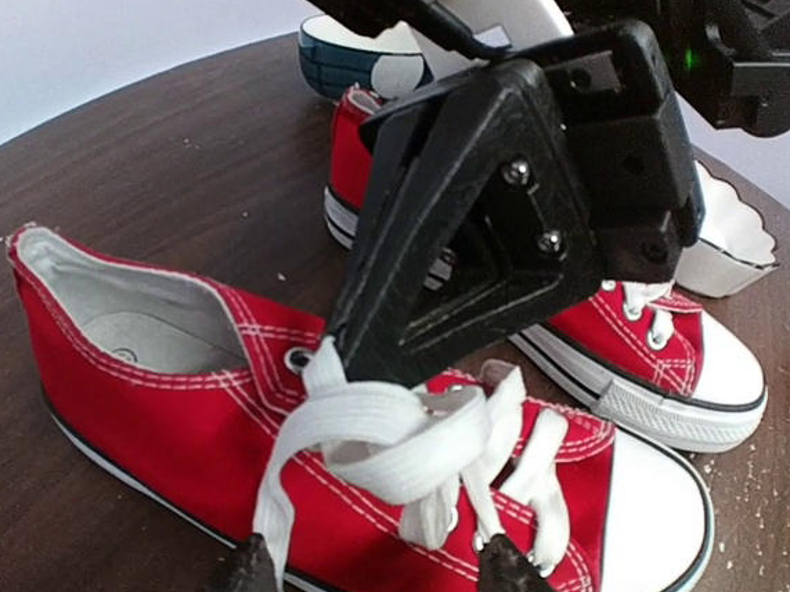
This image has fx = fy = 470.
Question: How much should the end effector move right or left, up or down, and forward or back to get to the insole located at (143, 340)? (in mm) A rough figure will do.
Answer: Travel 88 mm left, 12 mm up and 79 mm forward.

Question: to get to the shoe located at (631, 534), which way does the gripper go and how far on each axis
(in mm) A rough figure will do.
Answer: 76 mm right, 19 mm down and 14 mm forward to reach the shoe located at (631, 534).

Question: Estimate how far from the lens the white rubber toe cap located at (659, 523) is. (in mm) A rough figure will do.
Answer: That's 115 mm.

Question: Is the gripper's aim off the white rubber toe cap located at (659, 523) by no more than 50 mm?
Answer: No.

